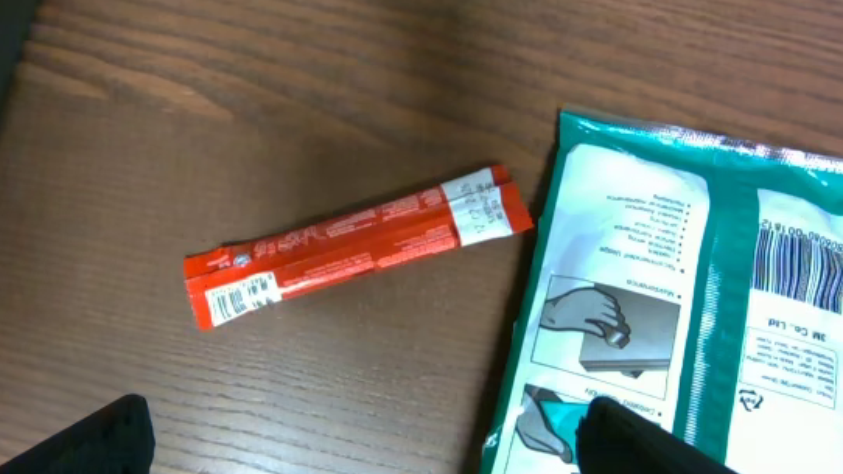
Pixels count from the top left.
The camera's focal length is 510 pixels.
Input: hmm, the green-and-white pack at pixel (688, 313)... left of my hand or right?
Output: The green-and-white pack at pixel (688, 313)? right.
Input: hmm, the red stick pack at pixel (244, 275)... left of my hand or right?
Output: The red stick pack at pixel (244, 275)? left.
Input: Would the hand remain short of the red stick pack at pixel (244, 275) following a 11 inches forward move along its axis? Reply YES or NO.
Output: NO
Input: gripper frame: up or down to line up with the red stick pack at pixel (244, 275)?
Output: Go down.
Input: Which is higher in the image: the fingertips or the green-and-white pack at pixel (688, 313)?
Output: In the image, the green-and-white pack at pixel (688, 313) appears higher than the fingertips.
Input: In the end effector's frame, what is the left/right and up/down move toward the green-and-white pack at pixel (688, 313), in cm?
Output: It's 13.1 centimeters right and 3.9 centimeters down.
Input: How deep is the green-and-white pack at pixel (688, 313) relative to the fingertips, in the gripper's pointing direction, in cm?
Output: 9.7 centimeters from the fingertips.
